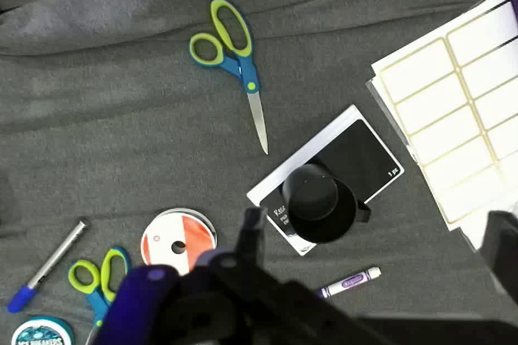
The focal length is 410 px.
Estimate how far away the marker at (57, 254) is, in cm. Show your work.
Physical span ≈ 16.8 cm
Endpoints: (10, 312), (86, 221)
Apparent span = √((86 - 10)² + (312 - 221)²) = 119 px
Depth = focal length × physical span / apparent span = 410 × 16.8 / 119 = 57.9 cm
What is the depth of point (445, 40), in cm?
56.7
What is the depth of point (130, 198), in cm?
56.3
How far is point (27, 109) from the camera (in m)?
0.525
